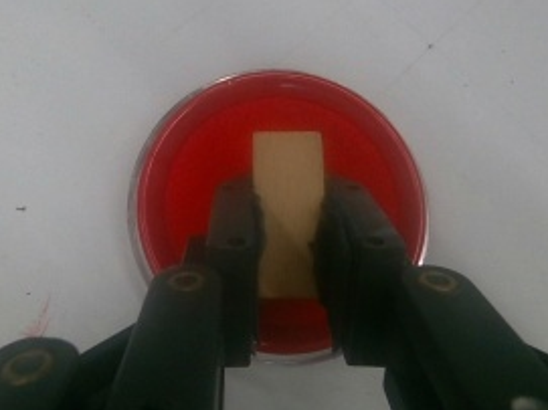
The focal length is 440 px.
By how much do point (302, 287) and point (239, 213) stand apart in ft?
0.07

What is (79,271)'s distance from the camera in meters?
0.12

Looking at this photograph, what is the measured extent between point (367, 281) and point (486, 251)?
0.244 feet

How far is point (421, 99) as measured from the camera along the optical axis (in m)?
0.14

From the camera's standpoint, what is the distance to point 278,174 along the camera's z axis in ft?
0.32

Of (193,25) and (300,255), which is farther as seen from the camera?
(193,25)

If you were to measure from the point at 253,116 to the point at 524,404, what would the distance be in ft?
0.30

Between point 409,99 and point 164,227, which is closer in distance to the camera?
point 164,227

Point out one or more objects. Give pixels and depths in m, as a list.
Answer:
- small tan wooden block [288, 207]: 0.096 m

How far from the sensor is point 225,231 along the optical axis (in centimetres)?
8.0

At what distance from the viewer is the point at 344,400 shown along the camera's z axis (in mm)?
118

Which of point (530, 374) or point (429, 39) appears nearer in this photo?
point (530, 374)

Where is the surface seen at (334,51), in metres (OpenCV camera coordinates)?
(0.020, -0.050, 0.144)

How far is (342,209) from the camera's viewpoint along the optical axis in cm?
8.8

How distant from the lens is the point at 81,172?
12.3 centimetres

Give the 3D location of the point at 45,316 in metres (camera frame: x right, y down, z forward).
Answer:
(-0.061, 0.030, 0.113)

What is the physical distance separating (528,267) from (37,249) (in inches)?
5.59

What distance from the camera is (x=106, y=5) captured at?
0.14 m
